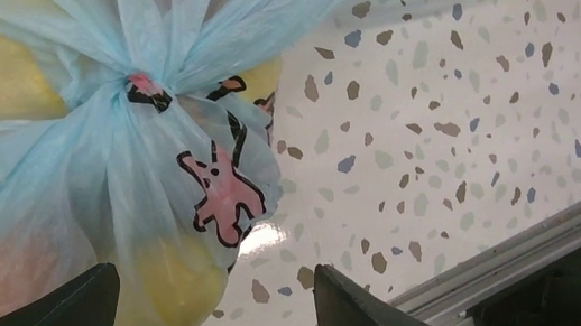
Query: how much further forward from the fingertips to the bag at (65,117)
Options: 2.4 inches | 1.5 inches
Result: 2.4 inches
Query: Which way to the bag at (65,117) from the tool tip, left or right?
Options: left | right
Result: left
